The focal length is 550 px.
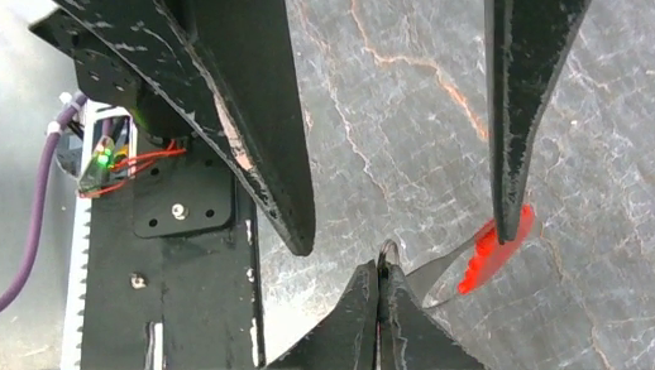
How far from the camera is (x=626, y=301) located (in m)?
0.312

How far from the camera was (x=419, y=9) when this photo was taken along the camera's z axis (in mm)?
439

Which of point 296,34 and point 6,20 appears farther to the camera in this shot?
point 6,20

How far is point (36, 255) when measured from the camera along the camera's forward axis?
0.400 m

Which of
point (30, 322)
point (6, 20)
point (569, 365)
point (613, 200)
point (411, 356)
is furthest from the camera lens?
point (6, 20)

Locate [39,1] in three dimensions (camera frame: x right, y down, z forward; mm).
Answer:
(-140, -90, 289)

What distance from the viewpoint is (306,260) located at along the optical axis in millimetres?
362

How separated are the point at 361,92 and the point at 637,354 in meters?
0.257

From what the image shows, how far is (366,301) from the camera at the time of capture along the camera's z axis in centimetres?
11.1

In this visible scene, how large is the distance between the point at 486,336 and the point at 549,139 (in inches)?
5.73

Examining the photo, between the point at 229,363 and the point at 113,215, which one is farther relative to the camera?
the point at 113,215

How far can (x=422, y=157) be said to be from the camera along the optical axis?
0.380 metres

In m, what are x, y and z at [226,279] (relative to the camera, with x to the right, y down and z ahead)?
(-0.065, 0.063, 0.366)

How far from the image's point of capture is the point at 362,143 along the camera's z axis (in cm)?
39.4

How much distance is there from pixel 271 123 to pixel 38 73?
16.05 inches

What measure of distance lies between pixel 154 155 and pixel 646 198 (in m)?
0.339

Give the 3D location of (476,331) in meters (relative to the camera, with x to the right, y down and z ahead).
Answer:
(0.091, 0.090, 0.322)

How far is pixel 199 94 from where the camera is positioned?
0.118 m

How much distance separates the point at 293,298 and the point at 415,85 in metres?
0.180

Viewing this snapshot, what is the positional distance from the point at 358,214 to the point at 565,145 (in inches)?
5.94

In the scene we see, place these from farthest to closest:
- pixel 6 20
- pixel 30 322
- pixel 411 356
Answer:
pixel 6 20 > pixel 30 322 > pixel 411 356

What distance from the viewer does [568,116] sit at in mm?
373
